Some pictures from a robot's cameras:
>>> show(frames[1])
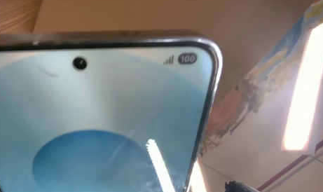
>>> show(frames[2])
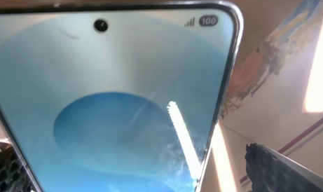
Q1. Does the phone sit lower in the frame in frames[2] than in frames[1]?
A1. No

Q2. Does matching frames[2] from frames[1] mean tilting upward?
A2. No

